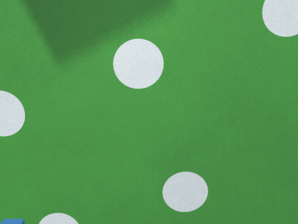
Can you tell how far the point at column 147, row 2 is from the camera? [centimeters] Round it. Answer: ~11 centimetres
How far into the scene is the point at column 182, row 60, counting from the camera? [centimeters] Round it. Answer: ~11 centimetres
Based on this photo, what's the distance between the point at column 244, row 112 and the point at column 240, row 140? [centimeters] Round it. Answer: ~1 centimetre
